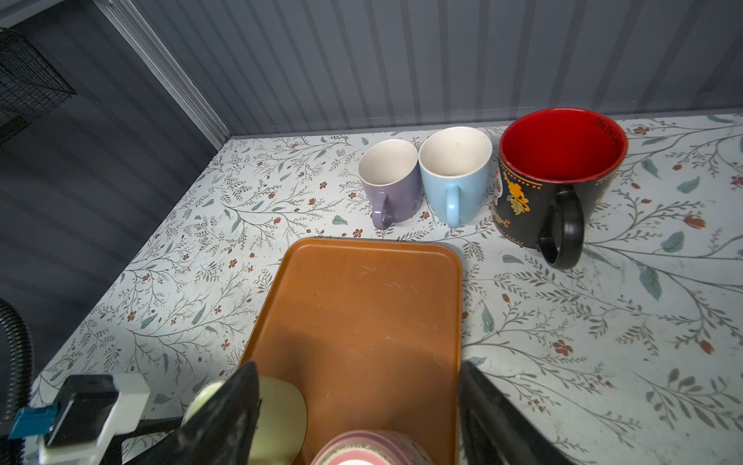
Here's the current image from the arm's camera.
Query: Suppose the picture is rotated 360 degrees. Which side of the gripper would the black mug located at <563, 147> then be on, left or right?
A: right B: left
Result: A
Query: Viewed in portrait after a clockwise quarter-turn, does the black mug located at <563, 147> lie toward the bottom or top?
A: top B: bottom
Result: B
